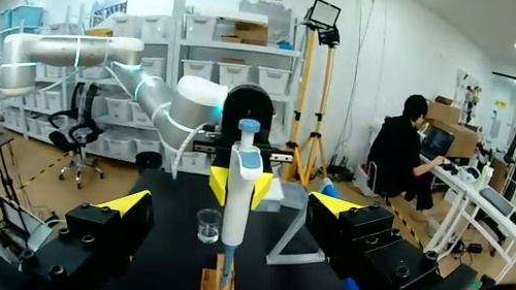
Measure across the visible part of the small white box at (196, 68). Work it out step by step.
True size ≈ 25.2 cm
Endpoints: (184, 68), (212, 70)
Apparent size = √((212 − 184)² + (70 − 68)²) = 28 px
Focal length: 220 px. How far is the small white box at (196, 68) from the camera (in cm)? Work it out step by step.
Depth = focal length × true size / apparent size = 220 × 25.2 / 28 = 198.0 cm
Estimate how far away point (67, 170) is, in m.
1.861
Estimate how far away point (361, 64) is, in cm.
229.6
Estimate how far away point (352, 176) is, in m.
2.413
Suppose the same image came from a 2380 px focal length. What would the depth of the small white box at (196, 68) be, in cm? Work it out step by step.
Depth = focal length × true size / apparent size = 2380 × 25.2 / 28 = 2142.0 cm
